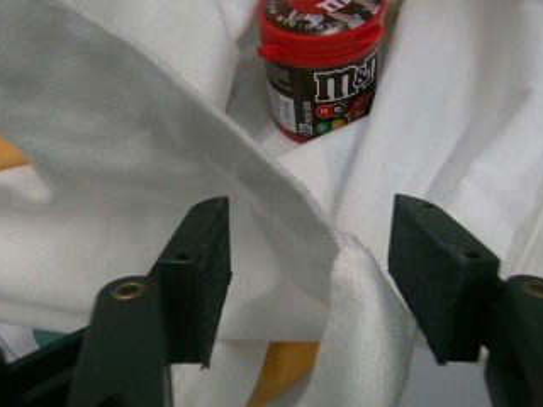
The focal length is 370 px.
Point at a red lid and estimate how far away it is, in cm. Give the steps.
Location: (314, 29)
Edge pixels: (262, 30), (380, 30)
Span in the image = 380 − 262 = 118 px
True span ≈ 5.6 cm
Depth = focal length × true span / span in the image = 370 × 5.6 / 118 = 17.6 cm
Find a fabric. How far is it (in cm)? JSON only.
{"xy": [116, 87], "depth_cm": 8.7}
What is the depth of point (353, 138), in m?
0.190
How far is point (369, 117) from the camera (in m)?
0.194
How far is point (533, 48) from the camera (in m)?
0.168
